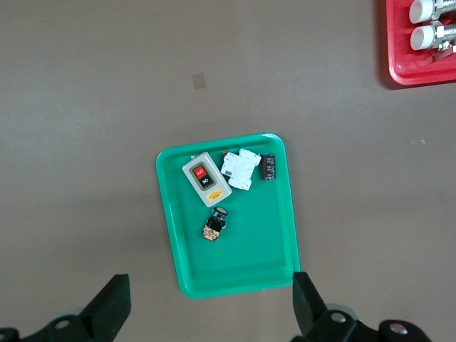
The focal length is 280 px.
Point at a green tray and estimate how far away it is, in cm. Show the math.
Pixel: (254, 256)
Endpoints: (218, 140), (240, 291)
Size in the image = √((240 − 218)² + (291 − 140)²) = 153 px
Real size ≈ 32.9 cm
Distance from the camera = focal length × real size ÷ size in the image = 280 × 32.9 ÷ 153 = 60.2 cm
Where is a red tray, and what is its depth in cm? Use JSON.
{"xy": [412, 68], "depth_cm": 55.9}
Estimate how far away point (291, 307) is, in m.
0.635
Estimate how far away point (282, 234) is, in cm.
60.4
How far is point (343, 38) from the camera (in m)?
0.549
